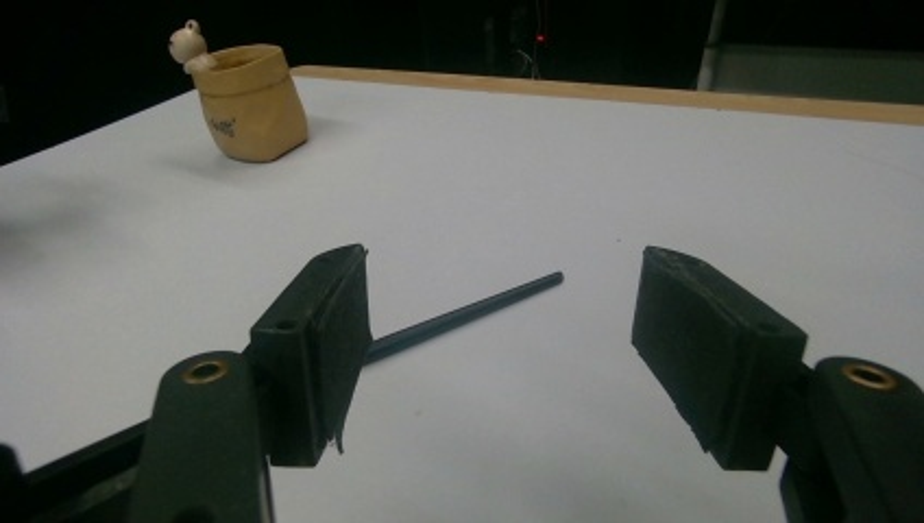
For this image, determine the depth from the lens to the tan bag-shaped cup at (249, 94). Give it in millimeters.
Depth: 363 mm.
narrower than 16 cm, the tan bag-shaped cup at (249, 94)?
yes
